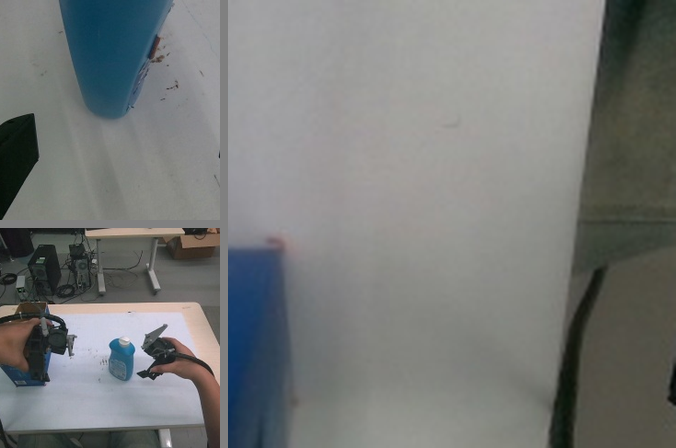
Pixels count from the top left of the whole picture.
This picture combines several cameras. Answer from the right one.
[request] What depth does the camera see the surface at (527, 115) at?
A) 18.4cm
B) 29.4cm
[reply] B
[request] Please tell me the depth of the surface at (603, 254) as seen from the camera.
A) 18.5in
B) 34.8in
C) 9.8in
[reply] A
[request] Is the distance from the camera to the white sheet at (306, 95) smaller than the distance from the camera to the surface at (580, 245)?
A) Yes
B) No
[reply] A
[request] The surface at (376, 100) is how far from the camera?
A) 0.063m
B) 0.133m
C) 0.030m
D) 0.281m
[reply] D
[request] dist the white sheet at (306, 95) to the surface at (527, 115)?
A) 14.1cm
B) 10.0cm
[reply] B
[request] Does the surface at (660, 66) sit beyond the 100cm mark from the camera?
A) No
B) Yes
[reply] A
